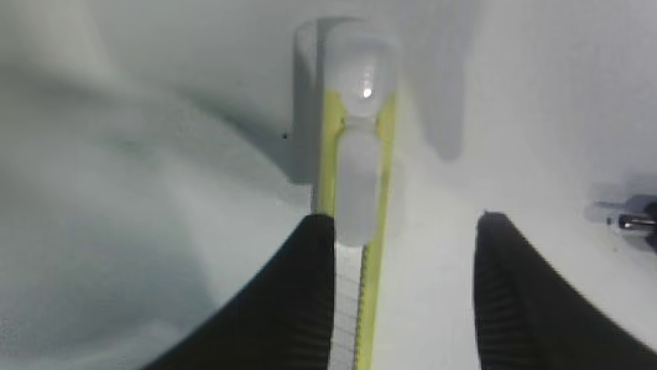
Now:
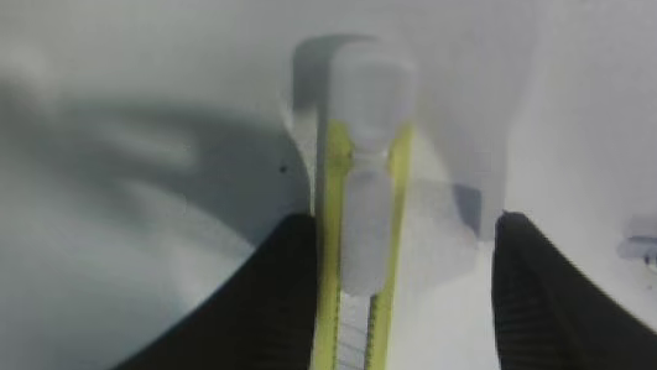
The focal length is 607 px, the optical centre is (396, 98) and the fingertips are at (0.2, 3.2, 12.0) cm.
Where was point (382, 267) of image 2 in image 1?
[372, 220]
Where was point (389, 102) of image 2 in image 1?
[376, 76]
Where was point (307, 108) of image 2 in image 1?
[305, 81]
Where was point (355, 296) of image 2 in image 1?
[350, 247]
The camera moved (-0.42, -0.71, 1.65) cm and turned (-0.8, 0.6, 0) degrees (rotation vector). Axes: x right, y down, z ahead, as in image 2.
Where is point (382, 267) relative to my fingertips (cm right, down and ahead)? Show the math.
In image 1: (372, 220)
Lens distortion: small
Without the rotation = (372, 220) rotated by (0.8, -0.6, 0) degrees = (366, 211)
Shift in y = 211 − 267 = -56 px
Pixels from centre = 211 − 98 = 113 px
Depth = (focal length × move down − pixels from centre × move ahead) ÷ shift = (607 × (-0.71) − 113 × 1.65) ÷ (-56) = (-430.97 − 186.45) ÷ (-56) = -617.42 ÷ (-56) = 11.0 cm
Right of the camera = (x − centre x) × depth ÷ focal length = (382 − 396) × 11.0 ÷ 607 = -0.3 cm
Down from the camera = (y − centre y) × depth ÷ focal length = (267 − 98) × 11.0 ÷ 607 = 3.1 cm
From the fingertips = (right, down, depth) − fingertips = (-0.3, 3.1, 11.0) − (0.2, 3.2, 12.0) = (-0.5, -0.1, -1.0) cm
Between the fingers? yes
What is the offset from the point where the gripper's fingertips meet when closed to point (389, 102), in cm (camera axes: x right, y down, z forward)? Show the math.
In image 1: (376, 76)
Lens distortion: small
Without the rotation = (376, 76) rotated by (0.8, -0.6, 0) degrees = (370, 67)
Shift in y = 67 − 102 = -35 px
Pixels from centre = 67 − 98 = -31 px
Depth = (focal length × move down − pixels from centre × move ahead) ÷ shift = (607 × (-0.71) − (-31) × 1.65) ÷ (-35) = (-430.97 − (-51.15)) ÷ (-35) = -379.82 ÷ (-35) = 10.9 cm
Right of the camera = (x − centre x) × depth ÷ focal length = (389 − 396) × 10.9 ÷ 607 = -0.1 cm
Down from the camera = (y − centre y) × depth ÷ focal length = (102 − 98) × 10.9 ÷ 607 = 0.1 cm
From the fingertips = (right, down, depth) − fingertips = (-0.1, 0.1, 10.9) − (0.2, 3.2, 12.0) = (-0.3, -3.1, -1.1) cm
Between the fingers? no
